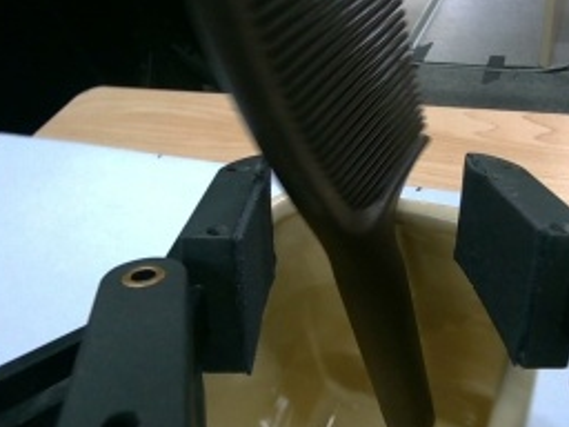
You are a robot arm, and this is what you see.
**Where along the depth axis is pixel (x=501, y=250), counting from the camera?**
about 0.086 m

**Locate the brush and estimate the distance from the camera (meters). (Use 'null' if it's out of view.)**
(x=330, y=83), 0.086 m

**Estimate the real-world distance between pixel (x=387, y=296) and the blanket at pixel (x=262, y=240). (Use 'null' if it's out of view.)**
null

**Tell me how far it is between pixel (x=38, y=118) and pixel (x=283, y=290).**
about 1.206 m

